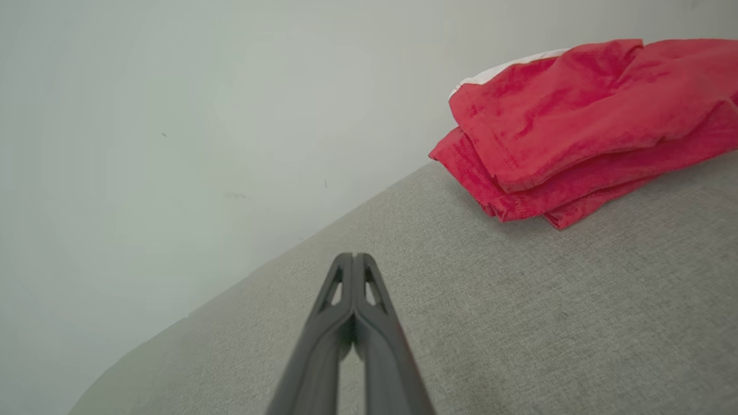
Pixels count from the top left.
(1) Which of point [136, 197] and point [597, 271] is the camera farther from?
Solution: Point [136, 197]
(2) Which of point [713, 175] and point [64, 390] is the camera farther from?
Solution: Point [64, 390]
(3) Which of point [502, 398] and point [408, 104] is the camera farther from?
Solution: Point [408, 104]
